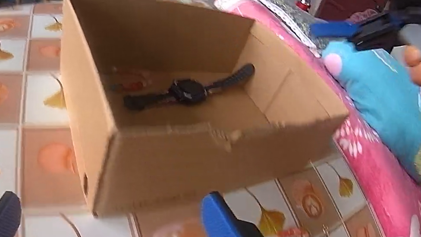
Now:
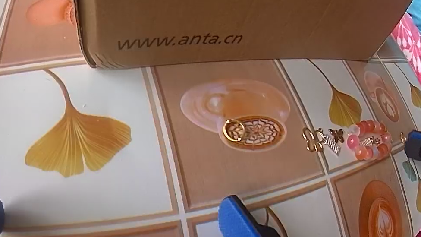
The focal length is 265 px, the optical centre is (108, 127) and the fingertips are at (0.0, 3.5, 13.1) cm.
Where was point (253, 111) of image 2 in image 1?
out of view
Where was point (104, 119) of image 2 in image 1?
out of view
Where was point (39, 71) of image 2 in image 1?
[57, 216]
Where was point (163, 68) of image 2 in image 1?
[141, 214]
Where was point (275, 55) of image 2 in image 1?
[220, 193]
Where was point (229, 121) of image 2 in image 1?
out of view
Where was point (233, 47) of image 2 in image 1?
[189, 197]
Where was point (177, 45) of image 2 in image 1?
[151, 203]
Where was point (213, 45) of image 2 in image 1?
[175, 199]
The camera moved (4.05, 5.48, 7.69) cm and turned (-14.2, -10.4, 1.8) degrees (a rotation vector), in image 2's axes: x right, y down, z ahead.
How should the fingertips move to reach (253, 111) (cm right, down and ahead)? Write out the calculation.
Match in image 1: out of view, so can't triangulate
Depth by eye ≈ 14.0 cm
Right of the camera ≈ 8.6 cm
Down from the camera ≈ -1.0 cm
Offset = (right, down, depth) - fingertips = (8.6, -1.0, 14.0) - (0.0, 3.5, 13.1) = (8.6, -4.5, 0.9) cm
Would closing now pinch that exact spot? no
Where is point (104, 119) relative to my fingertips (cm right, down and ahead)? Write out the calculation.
Match in image 1: out of view, so can't triangulate
Depth by eye ≈ 13.7 cm
Right of the camera = (x - centre x) · depth / focal length = (104 - 108) · 13.7 / 265 = -0.2 cm
Down from the camera = (y - centre y) · depth / focal length = (119 - 127) · 13.7 / 265 = -0.4 cm
Offset = (right, down, depth) - fingertips = (-0.2, -0.4, 13.7) - (0.0, 3.5, 13.1) = (-0.2, -3.9, 0.6) cm
Would closing now pinch that exact spot? no
